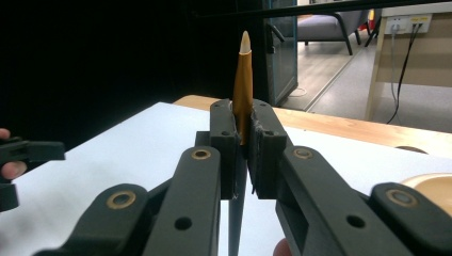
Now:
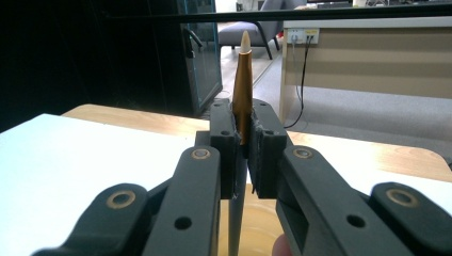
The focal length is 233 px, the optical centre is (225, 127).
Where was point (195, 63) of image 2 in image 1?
[274, 59]
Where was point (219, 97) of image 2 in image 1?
[293, 95]
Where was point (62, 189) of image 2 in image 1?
hidden
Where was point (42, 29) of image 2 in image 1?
[144, 30]
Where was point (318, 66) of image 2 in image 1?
[423, 60]
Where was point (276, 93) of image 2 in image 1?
[360, 91]
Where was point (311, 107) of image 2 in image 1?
[405, 108]
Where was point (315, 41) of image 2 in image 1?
[424, 29]
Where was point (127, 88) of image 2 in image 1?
[208, 83]
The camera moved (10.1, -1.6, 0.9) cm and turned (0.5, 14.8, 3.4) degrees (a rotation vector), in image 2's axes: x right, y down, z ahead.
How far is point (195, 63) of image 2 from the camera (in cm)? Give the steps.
Match in image 1: (274, 59)
Lens distortion: small
With the camera's turn undone = (274, 59) rotated by (-0.5, -14.8, -3.4) degrees = (209, 61)
Parallax in x = 209 - 195 = 14 px
Pixels from centre = 209 - 225 = -16 px
Depth = (focal length * move right - pixels from centre * move ahead) / parallax = (233 * 10.1 - (-16) * 0.9) / 14 = (2353.3 - (-14.4)) / 14 = 2367.7 / 14 = 169.1 cm
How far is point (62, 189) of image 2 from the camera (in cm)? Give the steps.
Match in image 1: hidden, so can't triangulate
Depth by eye ~ 33.0 cm
